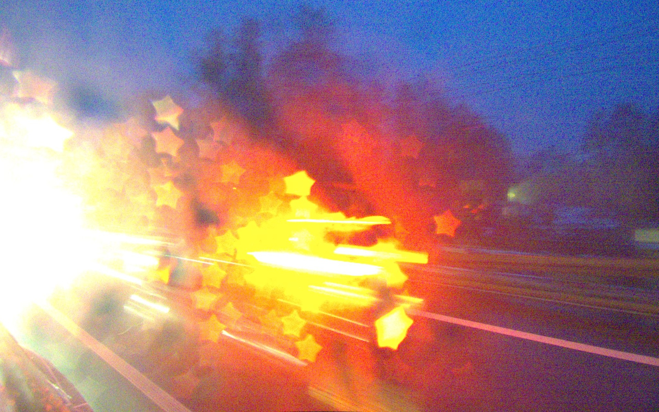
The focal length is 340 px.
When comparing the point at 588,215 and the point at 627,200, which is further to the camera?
the point at 588,215

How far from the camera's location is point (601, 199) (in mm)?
66734

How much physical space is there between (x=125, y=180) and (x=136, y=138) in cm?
645

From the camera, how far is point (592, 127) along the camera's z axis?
231 feet

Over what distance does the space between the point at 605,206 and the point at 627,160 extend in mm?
9920

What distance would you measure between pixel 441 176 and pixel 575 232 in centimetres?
6134

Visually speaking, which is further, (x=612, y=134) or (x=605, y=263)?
(x=612, y=134)

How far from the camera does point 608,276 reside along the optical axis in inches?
229

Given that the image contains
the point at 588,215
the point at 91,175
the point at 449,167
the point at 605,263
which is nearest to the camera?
the point at 605,263

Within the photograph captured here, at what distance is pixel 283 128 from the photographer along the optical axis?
7.58 feet

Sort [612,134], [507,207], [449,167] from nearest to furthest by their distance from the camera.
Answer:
[449,167] → [507,207] → [612,134]

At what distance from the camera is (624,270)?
5682mm

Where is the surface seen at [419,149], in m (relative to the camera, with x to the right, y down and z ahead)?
(6.40, -3.61, 22.91)

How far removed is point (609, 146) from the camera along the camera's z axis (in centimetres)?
6628

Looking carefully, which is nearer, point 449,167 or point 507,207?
point 449,167

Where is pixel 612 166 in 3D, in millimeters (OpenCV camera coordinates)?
(53832, -6928, 64019)

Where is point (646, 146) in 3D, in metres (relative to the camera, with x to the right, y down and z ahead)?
(58.61, -10.26, 62.30)

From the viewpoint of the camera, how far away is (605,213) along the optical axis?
211ft

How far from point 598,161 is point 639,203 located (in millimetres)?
9863

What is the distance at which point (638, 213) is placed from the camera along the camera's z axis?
60117 mm

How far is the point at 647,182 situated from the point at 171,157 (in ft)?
278

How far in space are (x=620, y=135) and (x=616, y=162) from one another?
5424mm

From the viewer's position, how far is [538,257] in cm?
648
